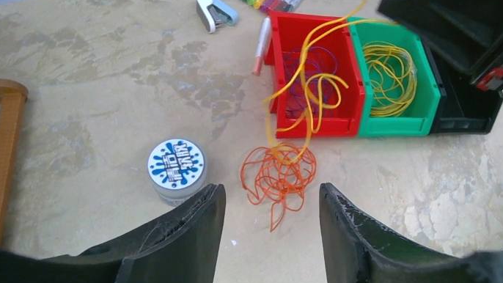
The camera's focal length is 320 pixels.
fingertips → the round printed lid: 23 centimeters
